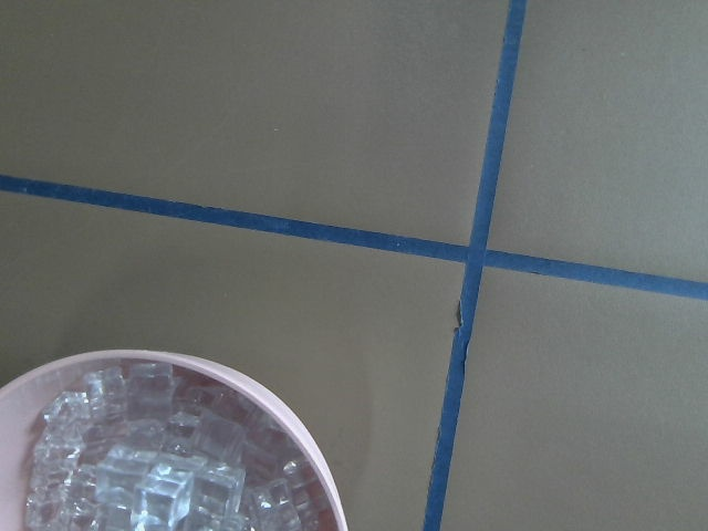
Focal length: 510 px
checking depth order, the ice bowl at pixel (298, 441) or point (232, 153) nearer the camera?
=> ice bowl at pixel (298, 441)
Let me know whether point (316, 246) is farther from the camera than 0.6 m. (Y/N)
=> N.
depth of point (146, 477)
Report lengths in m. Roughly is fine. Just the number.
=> 0.27
